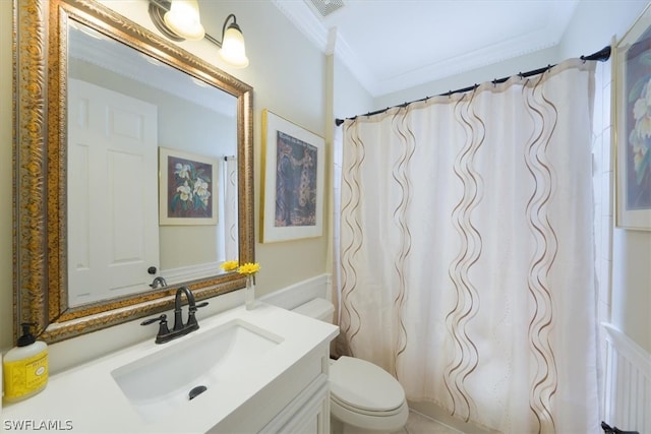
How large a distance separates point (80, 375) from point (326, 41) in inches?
78.2

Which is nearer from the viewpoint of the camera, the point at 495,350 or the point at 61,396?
the point at 61,396

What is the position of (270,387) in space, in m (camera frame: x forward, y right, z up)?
(0.58, -0.14, -0.44)

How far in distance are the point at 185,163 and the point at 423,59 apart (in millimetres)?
1898

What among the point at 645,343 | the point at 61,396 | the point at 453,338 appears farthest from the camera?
the point at 453,338

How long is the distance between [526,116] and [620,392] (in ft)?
3.94

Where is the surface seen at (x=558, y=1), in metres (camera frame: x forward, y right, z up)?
(1.30, 1.32, 1.22)

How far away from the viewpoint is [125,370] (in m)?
0.65

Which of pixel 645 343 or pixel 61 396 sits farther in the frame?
pixel 645 343

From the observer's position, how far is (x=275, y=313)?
99 cm

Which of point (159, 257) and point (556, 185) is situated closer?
point (159, 257)

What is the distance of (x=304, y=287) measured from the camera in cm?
146

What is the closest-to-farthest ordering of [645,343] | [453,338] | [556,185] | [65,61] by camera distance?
[65,61] → [645,343] → [556,185] → [453,338]

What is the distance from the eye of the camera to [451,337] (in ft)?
4.20

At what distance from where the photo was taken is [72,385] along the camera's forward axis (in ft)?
1.86

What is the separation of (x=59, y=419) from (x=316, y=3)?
192cm

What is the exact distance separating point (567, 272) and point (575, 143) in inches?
22.4

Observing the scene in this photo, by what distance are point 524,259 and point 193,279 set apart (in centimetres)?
152

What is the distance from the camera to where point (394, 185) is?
148 cm

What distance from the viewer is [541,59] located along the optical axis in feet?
5.32

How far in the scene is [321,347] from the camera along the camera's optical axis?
2.57 feet

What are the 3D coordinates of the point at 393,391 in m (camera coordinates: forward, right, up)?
(1.11, 0.33, -0.85)

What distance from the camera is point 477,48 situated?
1688 millimetres
